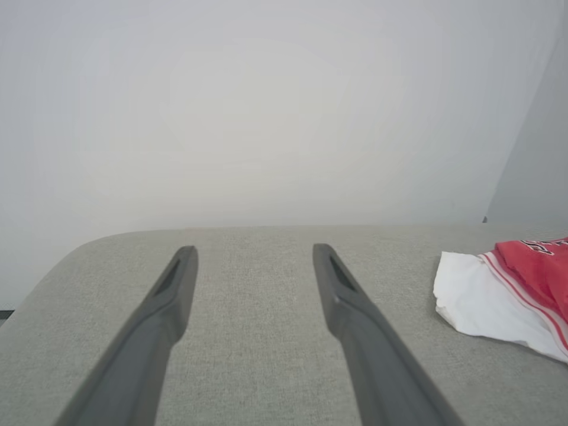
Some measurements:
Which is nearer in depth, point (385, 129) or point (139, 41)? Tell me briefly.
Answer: It's point (139, 41).
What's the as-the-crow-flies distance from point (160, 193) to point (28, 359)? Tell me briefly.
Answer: Roughly 35.8 centimetres.
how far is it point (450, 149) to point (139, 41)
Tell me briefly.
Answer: Approximately 63.2 centimetres.
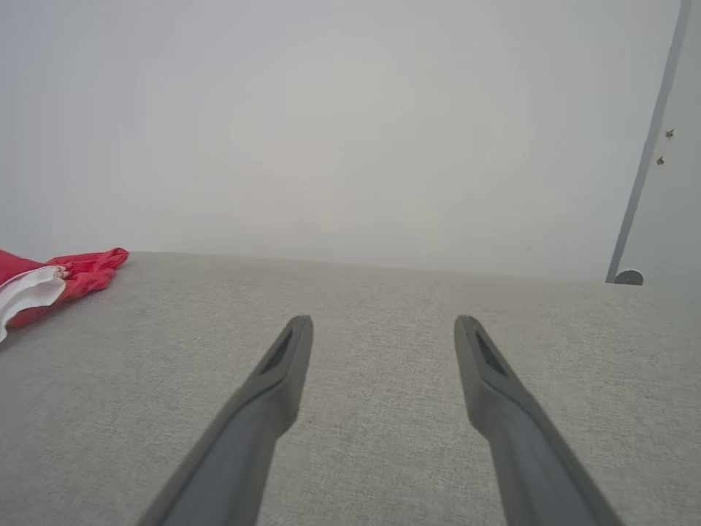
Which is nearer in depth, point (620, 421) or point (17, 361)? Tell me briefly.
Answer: It's point (620, 421).
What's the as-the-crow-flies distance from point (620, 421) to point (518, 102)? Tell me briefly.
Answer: Roughly 41.1 centimetres.
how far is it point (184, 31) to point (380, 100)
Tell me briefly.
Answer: Approximately 31.5 centimetres.
